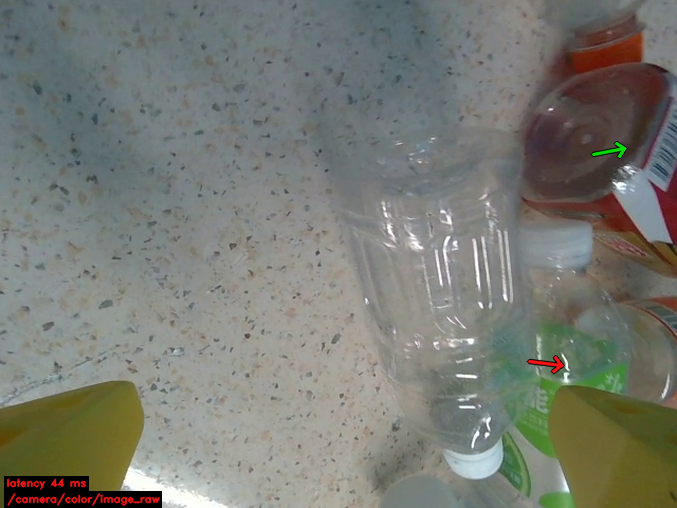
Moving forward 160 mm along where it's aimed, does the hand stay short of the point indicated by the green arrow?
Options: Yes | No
No
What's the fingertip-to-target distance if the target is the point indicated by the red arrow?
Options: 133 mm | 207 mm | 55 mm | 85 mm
133 mm
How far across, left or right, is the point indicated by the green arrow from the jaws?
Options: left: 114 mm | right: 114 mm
right: 114 mm
